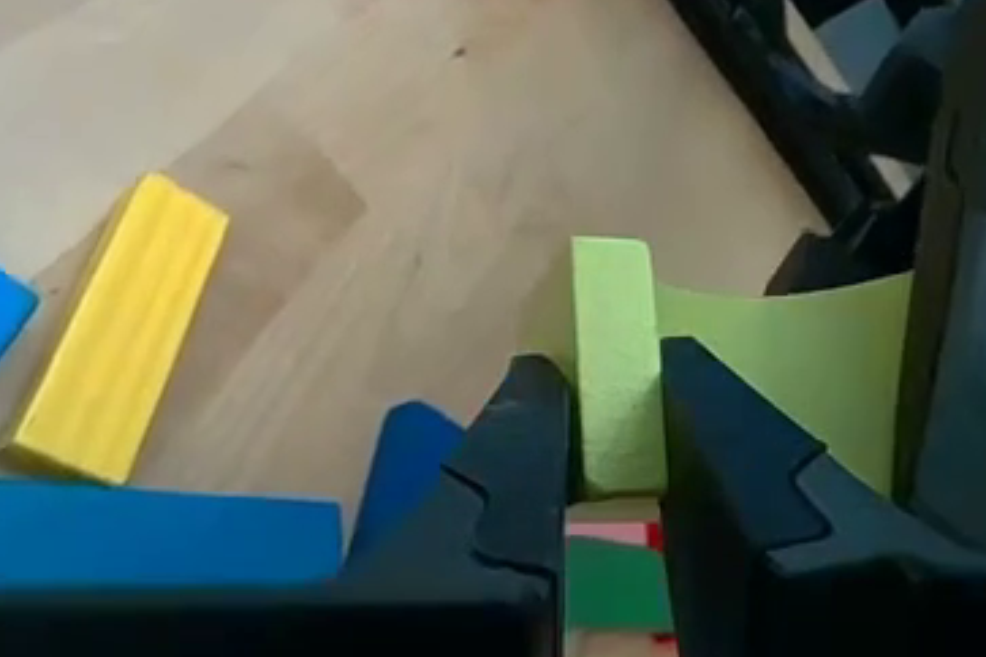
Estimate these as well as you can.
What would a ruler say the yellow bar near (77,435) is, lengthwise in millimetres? Estimated 72 mm.
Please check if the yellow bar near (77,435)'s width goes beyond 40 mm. no
